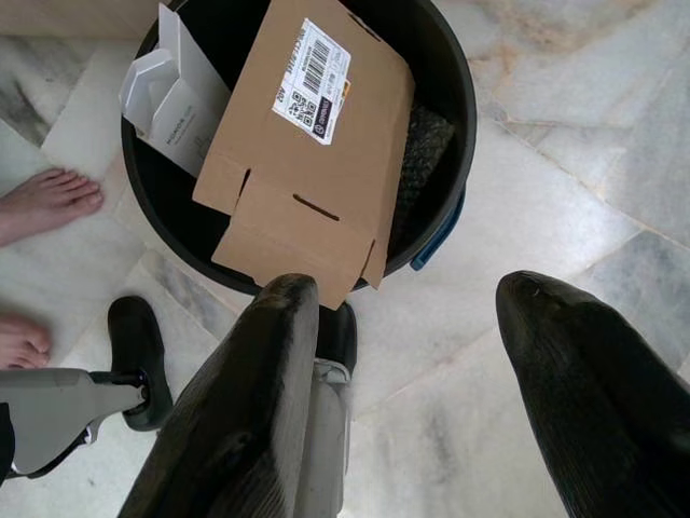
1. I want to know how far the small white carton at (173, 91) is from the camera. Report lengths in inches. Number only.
13.9
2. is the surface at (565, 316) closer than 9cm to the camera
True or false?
true
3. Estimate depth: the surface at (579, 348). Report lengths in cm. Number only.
6.7
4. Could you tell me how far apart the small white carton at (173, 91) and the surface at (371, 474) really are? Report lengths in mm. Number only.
565
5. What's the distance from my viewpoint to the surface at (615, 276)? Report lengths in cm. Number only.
62.5
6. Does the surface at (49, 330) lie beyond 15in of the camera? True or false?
true
